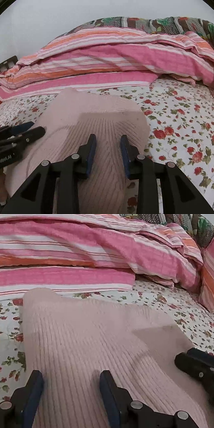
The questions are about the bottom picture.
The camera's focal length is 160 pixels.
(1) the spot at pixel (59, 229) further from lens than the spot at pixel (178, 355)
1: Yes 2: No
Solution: 1
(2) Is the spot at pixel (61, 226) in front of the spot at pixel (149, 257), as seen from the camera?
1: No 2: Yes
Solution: 2
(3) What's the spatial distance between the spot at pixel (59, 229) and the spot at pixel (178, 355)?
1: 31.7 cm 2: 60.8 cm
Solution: 1
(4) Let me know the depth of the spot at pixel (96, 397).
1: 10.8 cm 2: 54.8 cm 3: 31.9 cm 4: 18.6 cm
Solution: 1
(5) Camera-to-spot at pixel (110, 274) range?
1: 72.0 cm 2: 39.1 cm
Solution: 2
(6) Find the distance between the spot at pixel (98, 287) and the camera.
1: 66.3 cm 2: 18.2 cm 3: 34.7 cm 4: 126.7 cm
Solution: 3
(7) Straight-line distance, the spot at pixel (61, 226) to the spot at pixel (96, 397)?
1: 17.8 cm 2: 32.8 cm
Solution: 2
